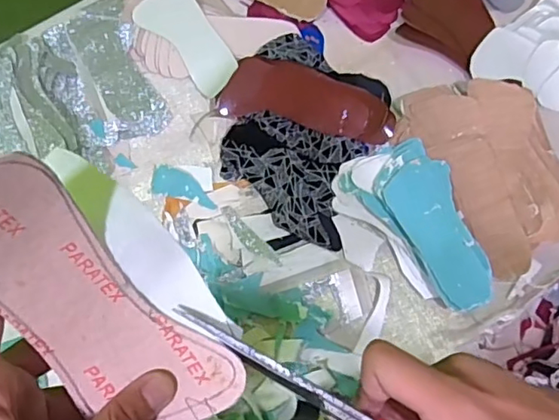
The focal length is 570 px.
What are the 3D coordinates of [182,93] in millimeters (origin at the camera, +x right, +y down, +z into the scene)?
(-117, -141, 679)

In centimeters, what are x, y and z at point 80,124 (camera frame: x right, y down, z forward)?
(-23.2, -10.0, 65.1)

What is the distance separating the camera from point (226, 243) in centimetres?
64.1

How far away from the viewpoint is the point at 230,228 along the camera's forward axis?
2.118 ft

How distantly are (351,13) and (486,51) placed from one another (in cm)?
17.4

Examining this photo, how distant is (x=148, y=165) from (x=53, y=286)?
44.4cm

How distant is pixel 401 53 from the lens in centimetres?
70.1

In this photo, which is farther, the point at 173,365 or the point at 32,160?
the point at 173,365

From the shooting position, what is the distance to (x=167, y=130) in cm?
67.3

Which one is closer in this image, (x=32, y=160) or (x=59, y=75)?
(x=32, y=160)

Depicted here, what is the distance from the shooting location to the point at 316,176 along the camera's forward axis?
65.8 centimetres

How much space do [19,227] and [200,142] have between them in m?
0.467

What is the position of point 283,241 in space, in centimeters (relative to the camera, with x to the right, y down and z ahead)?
(0.4, 3.5, 64.5)

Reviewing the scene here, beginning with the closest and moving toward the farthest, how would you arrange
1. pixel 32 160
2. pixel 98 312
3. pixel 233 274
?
1. pixel 32 160
2. pixel 98 312
3. pixel 233 274

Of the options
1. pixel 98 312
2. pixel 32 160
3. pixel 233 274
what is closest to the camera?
pixel 32 160

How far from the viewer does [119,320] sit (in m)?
0.255

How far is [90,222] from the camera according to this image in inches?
9.26

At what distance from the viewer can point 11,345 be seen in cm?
24.3

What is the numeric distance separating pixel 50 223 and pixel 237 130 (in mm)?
455

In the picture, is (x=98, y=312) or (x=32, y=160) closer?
(x=32, y=160)

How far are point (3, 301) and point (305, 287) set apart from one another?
44.4 cm

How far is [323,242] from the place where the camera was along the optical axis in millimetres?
639

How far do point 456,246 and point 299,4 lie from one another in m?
0.341
